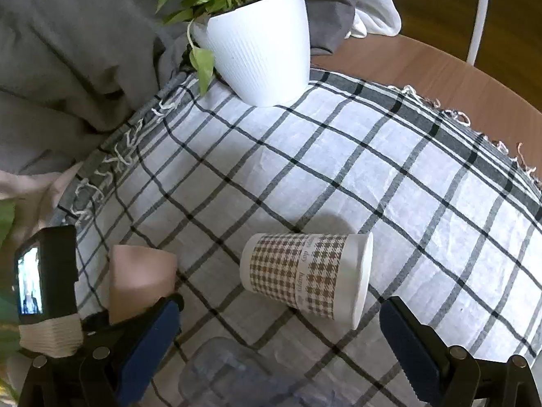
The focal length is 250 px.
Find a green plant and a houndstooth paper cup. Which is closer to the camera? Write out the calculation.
Green plant: pixel (259, 44), depth ≈ 21.3 cm
Houndstooth paper cup: pixel (308, 278), depth ≈ 16.3 cm
Depths: 16.3 < 21.3
Closer to the camera: houndstooth paper cup
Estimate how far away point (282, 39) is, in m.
0.22
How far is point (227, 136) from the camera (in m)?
0.31
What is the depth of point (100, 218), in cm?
32.5
